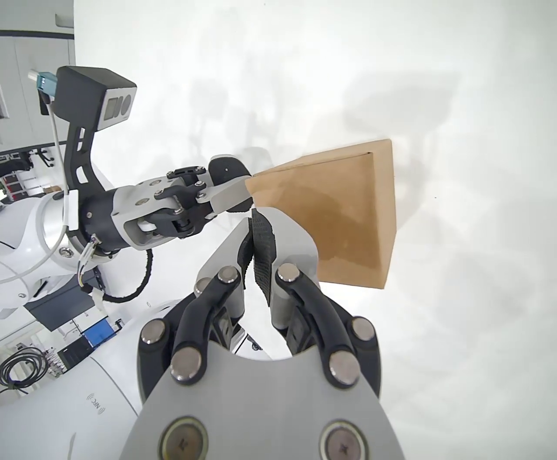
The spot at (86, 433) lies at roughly 296 millimetres from the camera.
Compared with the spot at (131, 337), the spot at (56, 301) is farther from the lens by 3108 millimetres.
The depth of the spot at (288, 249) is 90 millimetres.
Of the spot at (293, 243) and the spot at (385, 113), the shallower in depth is the spot at (293, 243).
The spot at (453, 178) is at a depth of 145 millimetres.
